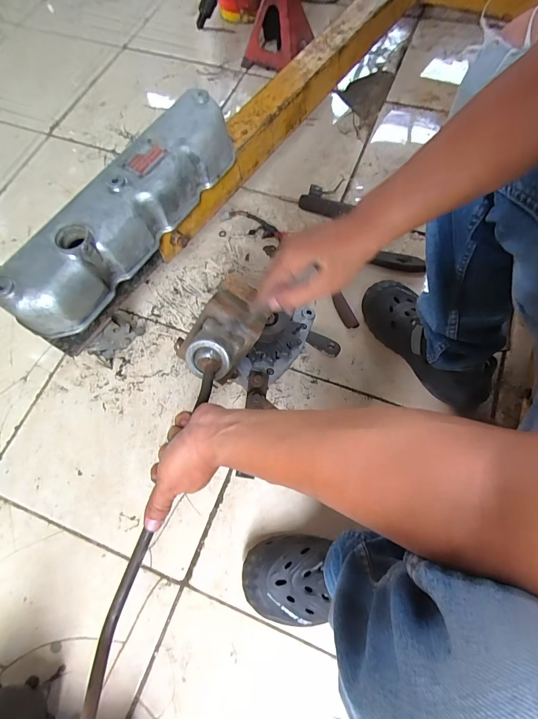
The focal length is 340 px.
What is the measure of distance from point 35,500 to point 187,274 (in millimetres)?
505

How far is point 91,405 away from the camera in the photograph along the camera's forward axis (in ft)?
2.057

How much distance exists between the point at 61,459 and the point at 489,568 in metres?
0.638

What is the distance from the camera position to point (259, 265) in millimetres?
743

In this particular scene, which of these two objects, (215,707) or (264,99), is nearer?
(215,707)

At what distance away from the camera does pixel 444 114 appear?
0.864 m

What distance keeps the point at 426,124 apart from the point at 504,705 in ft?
3.588

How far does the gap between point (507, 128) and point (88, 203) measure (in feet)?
1.632

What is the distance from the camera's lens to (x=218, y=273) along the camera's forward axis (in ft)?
2.418

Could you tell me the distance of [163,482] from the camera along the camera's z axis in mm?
320

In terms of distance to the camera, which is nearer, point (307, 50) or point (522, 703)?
point (522, 703)

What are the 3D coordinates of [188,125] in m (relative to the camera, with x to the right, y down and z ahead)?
(-0.128, -0.370, 0.559)

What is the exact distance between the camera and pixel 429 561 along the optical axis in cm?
19.3

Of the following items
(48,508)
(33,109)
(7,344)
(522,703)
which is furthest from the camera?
(33,109)

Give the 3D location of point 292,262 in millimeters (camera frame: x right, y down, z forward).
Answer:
(23, -93, 332)

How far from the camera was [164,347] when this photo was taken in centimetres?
67.3

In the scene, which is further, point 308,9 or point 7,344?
point 308,9

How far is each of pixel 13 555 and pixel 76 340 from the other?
0.353m

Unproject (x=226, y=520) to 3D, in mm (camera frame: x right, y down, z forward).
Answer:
(-71, 269, 549)

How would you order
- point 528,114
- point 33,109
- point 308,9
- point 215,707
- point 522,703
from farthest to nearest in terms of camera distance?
point 308,9, point 33,109, point 215,707, point 528,114, point 522,703

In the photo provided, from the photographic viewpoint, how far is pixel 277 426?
11.04 inches

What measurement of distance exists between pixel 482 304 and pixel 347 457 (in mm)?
356

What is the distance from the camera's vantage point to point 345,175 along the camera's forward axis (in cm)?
81.1
